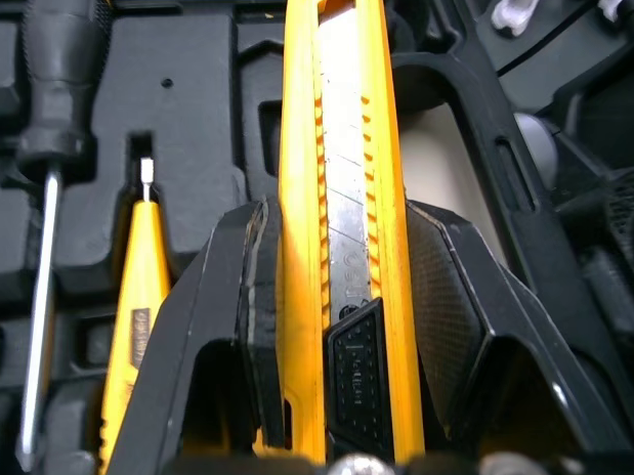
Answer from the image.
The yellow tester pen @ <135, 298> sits 100 millimeters from the camera.
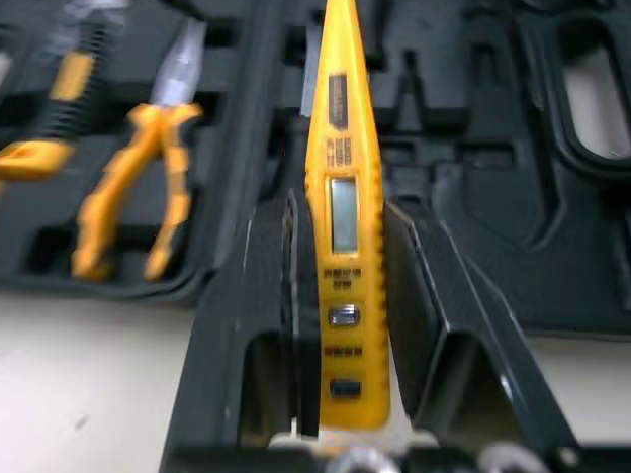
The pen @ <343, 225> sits 82 millimeters from the camera.
